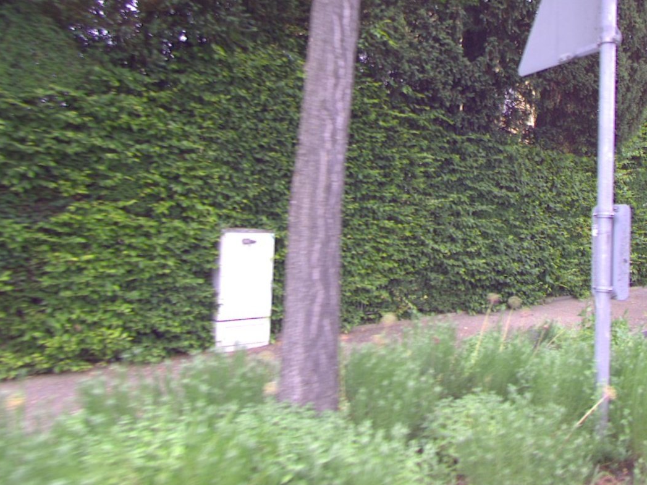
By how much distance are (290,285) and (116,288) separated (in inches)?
72.2

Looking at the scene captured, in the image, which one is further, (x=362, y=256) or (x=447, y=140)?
(x=447, y=140)

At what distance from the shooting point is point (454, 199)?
7837 mm

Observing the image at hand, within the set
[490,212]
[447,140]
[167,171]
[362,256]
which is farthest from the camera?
[490,212]

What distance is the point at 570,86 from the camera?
26.4ft

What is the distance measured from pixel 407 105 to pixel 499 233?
7.80 feet

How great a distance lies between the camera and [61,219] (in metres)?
5.10

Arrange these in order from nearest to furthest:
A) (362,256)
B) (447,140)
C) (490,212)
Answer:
(362,256) → (447,140) → (490,212)

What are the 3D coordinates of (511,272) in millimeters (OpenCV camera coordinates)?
(2690, 418, 8554)

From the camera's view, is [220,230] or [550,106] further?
[550,106]

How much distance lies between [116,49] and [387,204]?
10.5 feet

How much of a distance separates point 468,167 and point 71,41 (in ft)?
15.9

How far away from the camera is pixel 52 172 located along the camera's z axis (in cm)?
504

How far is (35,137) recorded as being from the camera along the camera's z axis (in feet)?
16.1

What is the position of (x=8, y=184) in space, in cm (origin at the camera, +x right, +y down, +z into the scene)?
(-238, -43, 489)

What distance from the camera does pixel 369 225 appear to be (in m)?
7.08

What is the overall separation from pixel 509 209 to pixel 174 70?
498 centimetres

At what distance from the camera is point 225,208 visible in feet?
19.6

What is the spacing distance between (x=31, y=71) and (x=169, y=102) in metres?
1.12

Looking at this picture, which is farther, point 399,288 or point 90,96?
point 399,288

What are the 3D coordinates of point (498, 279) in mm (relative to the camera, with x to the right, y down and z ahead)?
(2457, 497, 8417)

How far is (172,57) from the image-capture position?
562 cm

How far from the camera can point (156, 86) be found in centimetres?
557
